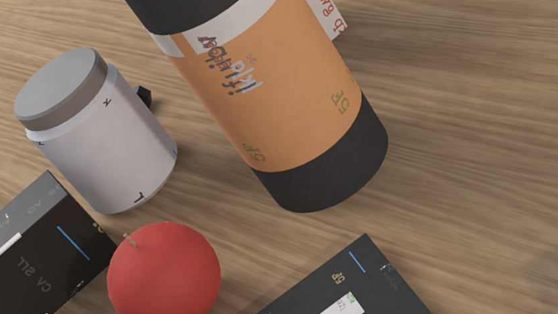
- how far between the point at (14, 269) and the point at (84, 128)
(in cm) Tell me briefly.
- 10.8 centimeters
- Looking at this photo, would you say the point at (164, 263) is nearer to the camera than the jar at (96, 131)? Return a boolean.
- true
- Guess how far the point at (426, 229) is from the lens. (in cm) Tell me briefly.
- 57.5 centimeters or so.
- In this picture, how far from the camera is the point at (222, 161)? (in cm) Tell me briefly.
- About 73.3 centimeters.
